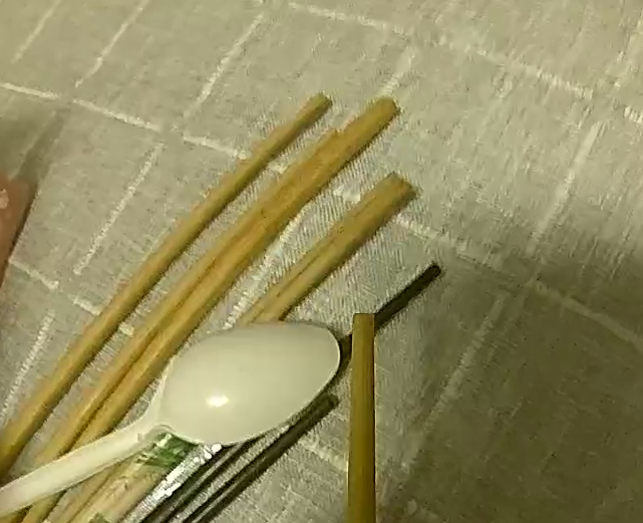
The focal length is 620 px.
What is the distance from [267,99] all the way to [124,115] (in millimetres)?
68

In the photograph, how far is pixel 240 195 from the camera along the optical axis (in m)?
0.226

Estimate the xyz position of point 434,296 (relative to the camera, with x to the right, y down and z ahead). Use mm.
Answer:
(35, 11, 191)

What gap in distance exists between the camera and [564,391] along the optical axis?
6.61 inches

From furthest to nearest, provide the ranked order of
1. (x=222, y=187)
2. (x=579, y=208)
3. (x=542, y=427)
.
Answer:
(x=222, y=187)
(x=579, y=208)
(x=542, y=427)

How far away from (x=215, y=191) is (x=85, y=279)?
60mm

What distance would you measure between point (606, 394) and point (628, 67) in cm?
12.6

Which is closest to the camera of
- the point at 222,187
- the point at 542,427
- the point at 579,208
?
the point at 542,427

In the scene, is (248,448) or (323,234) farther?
(323,234)

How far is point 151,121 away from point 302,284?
0.114 metres

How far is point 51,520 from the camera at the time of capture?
18.7 centimetres

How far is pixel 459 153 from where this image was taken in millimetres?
209

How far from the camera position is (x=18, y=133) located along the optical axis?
28.7cm

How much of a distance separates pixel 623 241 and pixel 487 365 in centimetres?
6.1

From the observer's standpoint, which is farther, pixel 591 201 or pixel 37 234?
pixel 37 234

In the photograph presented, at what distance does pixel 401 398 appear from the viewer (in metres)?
0.180

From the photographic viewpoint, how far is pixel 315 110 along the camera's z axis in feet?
0.765

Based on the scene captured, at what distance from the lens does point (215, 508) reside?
17.4 cm

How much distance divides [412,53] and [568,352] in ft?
0.430

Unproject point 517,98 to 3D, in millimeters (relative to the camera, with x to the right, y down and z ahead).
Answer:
(69, -62, 213)

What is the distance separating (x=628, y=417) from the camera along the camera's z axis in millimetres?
160

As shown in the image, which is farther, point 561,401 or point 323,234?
point 323,234

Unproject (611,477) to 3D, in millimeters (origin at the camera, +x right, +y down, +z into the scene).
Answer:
(84, 59, 155)
